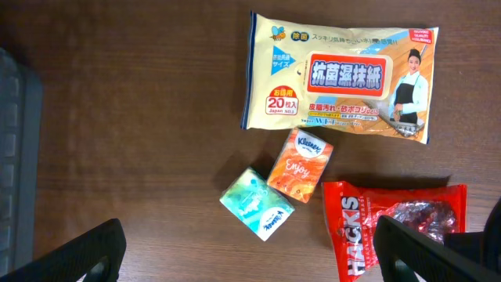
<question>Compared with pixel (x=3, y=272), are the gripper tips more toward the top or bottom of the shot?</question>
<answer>Top.</answer>
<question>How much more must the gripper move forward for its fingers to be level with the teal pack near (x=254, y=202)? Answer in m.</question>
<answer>Roughly 0.165 m.</answer>
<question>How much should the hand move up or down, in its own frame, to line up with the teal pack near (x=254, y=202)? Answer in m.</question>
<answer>0.123 m down.</answer>
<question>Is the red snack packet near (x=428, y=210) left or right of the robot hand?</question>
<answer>Right.</answer>
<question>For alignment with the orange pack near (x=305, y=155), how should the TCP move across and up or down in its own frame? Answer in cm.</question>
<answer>6.3 cm to the right, then 7.2 cm down.</answer>
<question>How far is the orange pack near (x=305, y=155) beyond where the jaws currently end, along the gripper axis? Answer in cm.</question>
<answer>Roughly 18.7 cm.</answer>
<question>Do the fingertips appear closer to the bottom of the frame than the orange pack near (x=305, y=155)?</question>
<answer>Yes.</answer>
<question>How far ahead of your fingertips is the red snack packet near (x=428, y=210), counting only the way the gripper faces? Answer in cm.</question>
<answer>Roughly 14.4 cm.</answer>
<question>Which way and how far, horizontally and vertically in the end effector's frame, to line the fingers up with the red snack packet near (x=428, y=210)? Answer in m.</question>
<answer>0.194 m to the right, then 0.117 m down.</answer>
